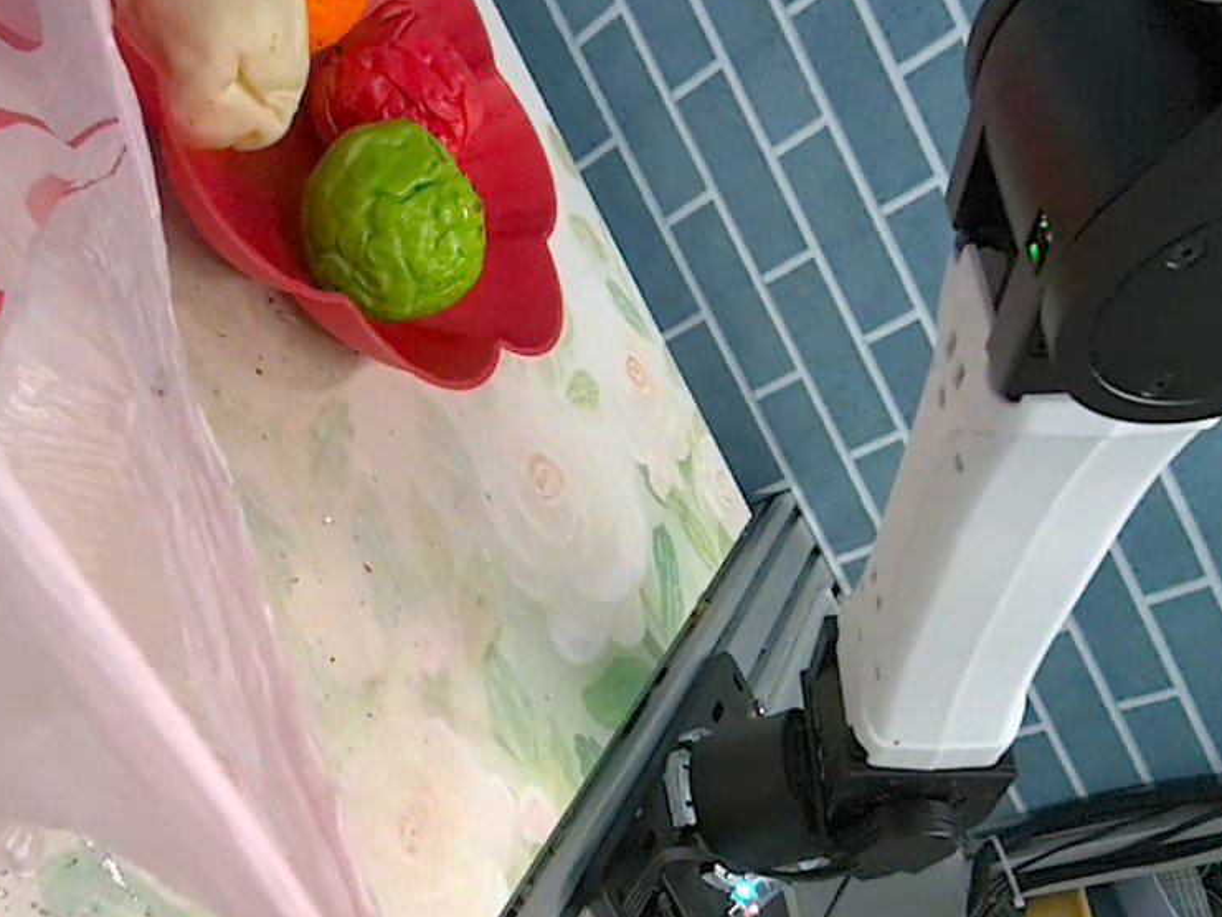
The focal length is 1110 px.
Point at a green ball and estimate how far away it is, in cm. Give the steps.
Pixel: (392, 210)
Opposite edges: (303, 221), (484, 221)
Span in pixels = 484 - 303 = 181 px
Physical span ≈ 7.0 cm
Distance from the camera = focal length * physical span / span in pixels = 1110 * 7.0 / 181 = 42.9 cm
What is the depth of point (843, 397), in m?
0.754
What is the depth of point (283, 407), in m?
0.421
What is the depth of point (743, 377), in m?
0.785
